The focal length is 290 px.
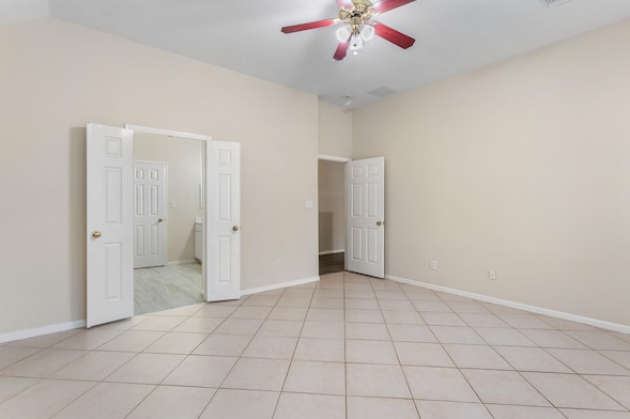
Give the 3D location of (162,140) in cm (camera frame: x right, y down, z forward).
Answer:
(-312, -142, 597)

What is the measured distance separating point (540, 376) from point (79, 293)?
412 cm

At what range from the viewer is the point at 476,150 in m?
3.85

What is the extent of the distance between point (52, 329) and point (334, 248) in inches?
228

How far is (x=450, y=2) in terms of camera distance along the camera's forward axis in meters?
2.49

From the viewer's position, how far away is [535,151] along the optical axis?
3333 mm

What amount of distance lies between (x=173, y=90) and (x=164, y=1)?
1.09 m

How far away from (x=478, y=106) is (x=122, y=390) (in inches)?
184

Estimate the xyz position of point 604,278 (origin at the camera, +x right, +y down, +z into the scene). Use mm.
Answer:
(2933, 694, 2914)

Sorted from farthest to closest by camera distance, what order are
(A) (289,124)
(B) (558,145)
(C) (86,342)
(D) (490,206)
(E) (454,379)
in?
(A) (289,124) > (D) (490,206) > (B) (558,145) > (C) (86,342) > (E) (454,379)

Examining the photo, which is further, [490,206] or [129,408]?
[490,206]

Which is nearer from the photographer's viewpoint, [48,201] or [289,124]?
[48,201]

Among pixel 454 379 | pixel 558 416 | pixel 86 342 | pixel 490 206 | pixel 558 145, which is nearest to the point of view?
pixel 558 416

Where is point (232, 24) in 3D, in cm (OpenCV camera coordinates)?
(-82, -185, 288)

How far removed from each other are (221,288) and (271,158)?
1.91 meters

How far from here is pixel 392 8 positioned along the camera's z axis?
2085mm

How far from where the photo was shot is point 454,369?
2.20m

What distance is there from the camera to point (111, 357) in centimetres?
239

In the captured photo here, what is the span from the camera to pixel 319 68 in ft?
12.3

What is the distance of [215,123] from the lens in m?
3.82

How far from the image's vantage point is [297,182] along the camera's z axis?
455cm

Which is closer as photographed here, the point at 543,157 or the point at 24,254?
the point at 24,254

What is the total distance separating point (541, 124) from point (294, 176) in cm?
319
